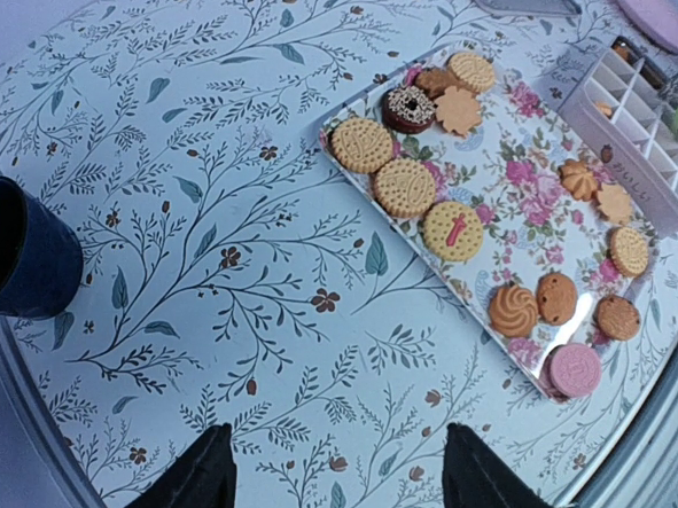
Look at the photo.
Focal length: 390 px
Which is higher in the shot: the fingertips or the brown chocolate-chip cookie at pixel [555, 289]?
the brown chocolate-chip cookie at pixel [555, 289]
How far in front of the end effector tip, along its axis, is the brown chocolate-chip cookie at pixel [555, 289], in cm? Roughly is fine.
18
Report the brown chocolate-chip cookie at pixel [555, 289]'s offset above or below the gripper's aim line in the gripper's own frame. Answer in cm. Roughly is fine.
down by 6
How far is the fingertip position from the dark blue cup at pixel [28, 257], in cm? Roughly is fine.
22
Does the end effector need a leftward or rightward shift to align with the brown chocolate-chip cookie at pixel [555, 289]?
right
